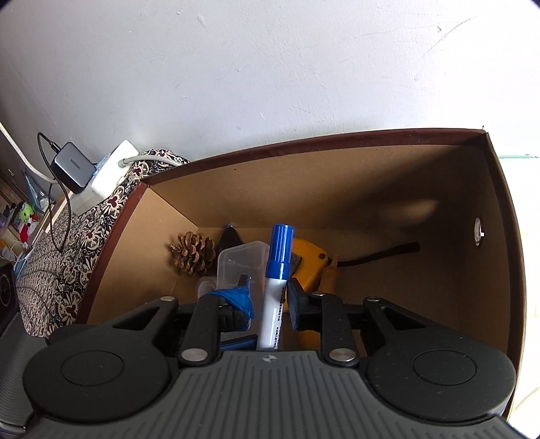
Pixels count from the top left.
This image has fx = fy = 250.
**Question:** Depth to the spot at (203, 282), please. Give it in centimetres. Roughly is fine.
**Answer:** around 24 cm

**Question:** The marker at (275, 287) or the yellow tape measure at (311, 260): which one is farther away from the camera?
**Answer:** the yellow tape measure

**Question:** Does the box at (338, 189) appear closer to the camera than the power strip at (112, 171) in this picture? True or false?
**Answer:** true

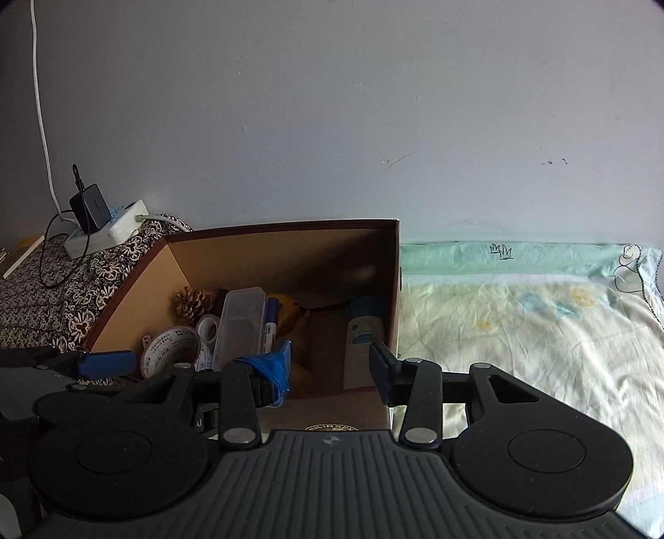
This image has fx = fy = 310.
**Question:** Depth to the spot at (72, 278), please. Give it in centimetres. Roughly is fine.
**Answer:** around 33 cm

**Question:** The spot at (350, 64) or the brown cardboard box at (124, 290): which one is farther away from the camera?
**Answer:** the brown cardboard box at (124, 290)

**Question:** Does the grey wall at (332, 124) appear closer to the camera than the spot at (439, 96) in this picture? True or false?
**Answer:** false

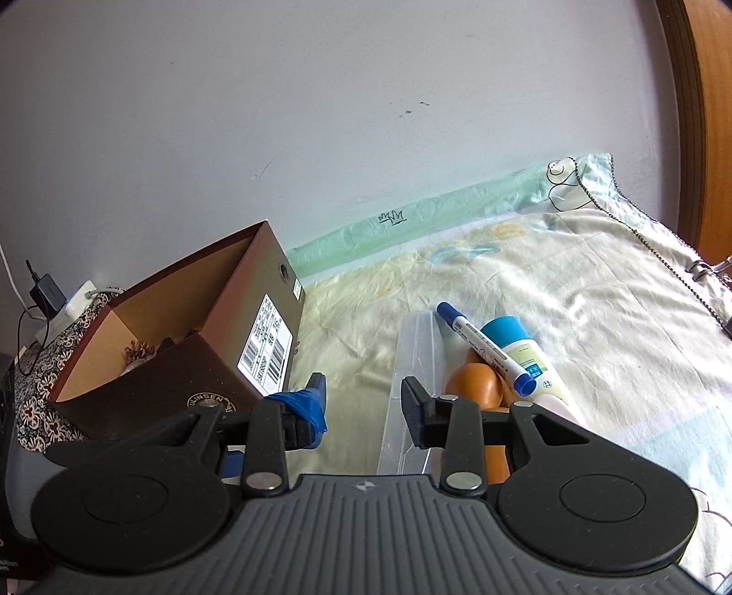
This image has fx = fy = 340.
**Question:** Depth to the spot at (142, 49), please. Give it in centimetres. Roughly is fine.
**Answer:** around 28 cm

**Question:** The white wall at (320, 115) or the blue-capped marker at (485, 348): which one is farther away from the camera?
**Answer:** the white wall

**Question:** Does the pale printed bedsheet at (572, 311) appear closer to the camera than the spot at (337, 229) in this picture? True or false?
**Answer:** true

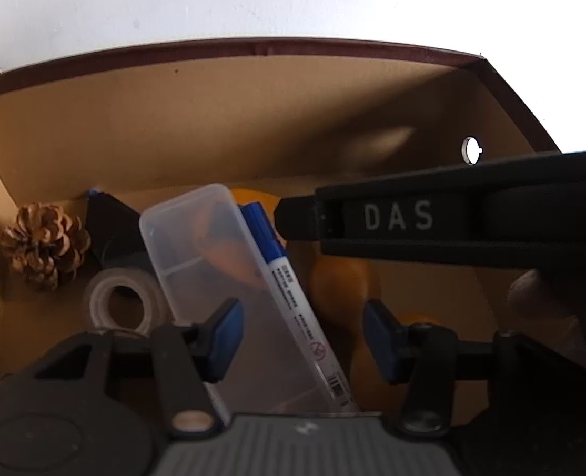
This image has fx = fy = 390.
**Question:** Depth to the brown cardboard box at (192, 125), please. Give it in centimetres. Roughly is fine.
**Answer:** around 22 cm

